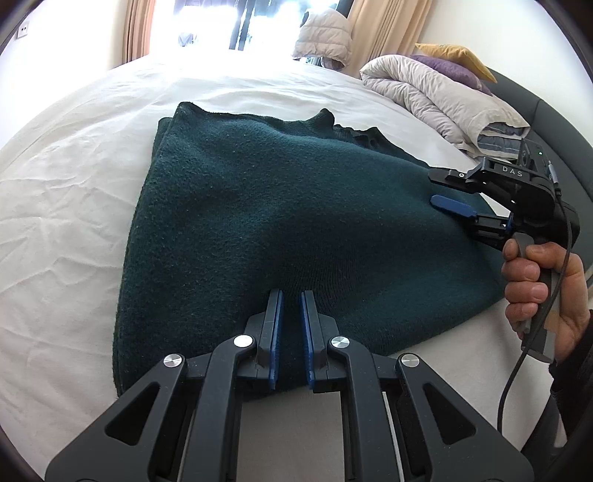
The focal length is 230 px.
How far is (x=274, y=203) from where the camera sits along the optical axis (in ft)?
0.449

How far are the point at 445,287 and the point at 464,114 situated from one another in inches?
37.19

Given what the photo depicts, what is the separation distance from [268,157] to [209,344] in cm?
12.9

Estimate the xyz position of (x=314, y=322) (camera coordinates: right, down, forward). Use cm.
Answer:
(1.0, 3.6, 9.0)

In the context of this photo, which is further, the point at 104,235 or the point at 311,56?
the point at 311,56

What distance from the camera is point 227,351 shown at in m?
0.068

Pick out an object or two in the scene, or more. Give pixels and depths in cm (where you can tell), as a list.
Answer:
- dark grey headboard [549, 122]
- white bed sheet [74, 185]
- puffer jacket [322, 37]
- rolled beige duvet [437, 93]: 72.2 cm
- dark green knitted sweater [297, 208]: 13.8 cm

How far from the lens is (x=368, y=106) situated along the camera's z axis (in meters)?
0.586

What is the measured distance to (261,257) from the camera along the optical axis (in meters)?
0.119

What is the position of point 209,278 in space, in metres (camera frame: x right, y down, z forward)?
(-0.039, 0.020, 0.103)

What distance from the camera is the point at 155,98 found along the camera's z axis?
0.269 meters

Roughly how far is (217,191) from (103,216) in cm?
9.2

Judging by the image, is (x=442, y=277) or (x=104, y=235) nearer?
(x=104, y=235)

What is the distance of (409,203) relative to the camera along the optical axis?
0.187 m

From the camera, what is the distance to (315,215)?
0.460 feet

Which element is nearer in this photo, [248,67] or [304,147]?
[304,147]

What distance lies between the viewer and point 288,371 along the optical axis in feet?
0.316
